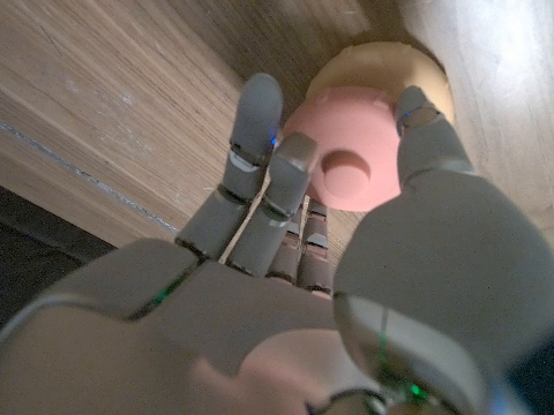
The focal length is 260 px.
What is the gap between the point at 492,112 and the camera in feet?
0.458

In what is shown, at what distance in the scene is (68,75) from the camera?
239mm

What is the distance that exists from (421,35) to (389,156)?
6.2cm

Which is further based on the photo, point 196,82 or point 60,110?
point 60,110

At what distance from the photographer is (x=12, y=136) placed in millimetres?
356

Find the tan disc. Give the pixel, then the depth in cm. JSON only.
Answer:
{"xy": [375, 60], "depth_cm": 12.9}

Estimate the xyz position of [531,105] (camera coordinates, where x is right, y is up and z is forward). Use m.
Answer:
(0.141, 0.052, 0.130)

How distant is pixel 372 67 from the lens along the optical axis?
0.130 meters

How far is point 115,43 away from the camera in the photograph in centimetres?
19.7

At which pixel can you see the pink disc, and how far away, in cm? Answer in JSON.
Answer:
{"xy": [352, 161], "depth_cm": 12.5}

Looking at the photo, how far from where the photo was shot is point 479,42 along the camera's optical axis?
12.0cm

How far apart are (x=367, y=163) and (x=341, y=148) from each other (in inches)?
0.59

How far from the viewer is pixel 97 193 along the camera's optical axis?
409 mm

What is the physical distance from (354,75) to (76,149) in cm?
33.5

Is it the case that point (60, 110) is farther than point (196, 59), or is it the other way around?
point (60, 110)

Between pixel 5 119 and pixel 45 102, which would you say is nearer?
pixel 45 102

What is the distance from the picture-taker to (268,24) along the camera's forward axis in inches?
5.94

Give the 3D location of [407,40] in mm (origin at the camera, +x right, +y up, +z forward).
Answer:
(69, 80, 131)

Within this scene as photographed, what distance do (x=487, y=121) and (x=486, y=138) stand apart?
12 mm
